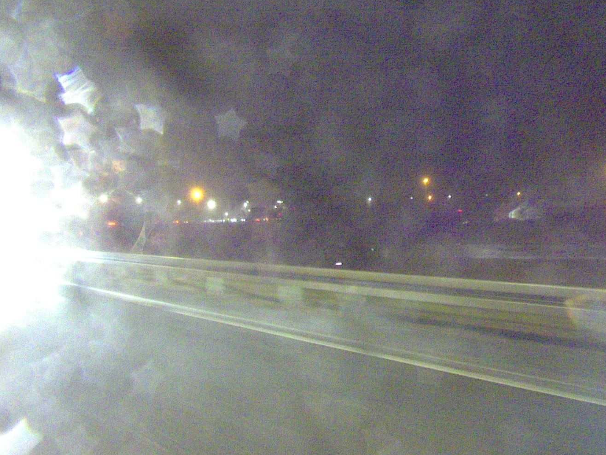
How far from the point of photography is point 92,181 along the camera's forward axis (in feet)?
61.3

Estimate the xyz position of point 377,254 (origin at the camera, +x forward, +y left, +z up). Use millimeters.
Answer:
(12276, -1955, -680)

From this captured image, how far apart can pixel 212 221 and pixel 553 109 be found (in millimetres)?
11199

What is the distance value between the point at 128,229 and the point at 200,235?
5.25 m

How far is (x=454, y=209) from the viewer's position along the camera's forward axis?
36.7 ft

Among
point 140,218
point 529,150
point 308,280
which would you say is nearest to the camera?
point 308,280

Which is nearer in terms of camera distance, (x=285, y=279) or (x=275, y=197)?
(x=285, y=279)

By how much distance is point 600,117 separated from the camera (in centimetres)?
1050

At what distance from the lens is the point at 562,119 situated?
11.9 meters

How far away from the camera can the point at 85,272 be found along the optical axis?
1385cm

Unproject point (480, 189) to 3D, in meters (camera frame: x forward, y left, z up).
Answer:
(11.44, -4.35, 0.90)

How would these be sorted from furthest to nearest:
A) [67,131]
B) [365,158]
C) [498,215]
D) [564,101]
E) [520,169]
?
[67,131] → [365,158] → [498,215] → [520,169] → [564,101]

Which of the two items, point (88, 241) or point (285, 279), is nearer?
point (285, 279)

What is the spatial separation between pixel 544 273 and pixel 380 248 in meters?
4.54

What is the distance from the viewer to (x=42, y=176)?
1925cm

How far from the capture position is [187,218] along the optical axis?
87.7 feet

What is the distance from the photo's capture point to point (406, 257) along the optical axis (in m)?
10.3

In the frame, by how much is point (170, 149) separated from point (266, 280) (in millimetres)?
5024

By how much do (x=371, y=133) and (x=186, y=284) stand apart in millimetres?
6163

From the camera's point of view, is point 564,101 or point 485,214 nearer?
point 564,101

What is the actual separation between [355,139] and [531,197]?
17.8 feet

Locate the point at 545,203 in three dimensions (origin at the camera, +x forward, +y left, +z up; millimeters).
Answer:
(10588, -5493, 517)

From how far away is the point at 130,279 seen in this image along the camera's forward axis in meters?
11.9
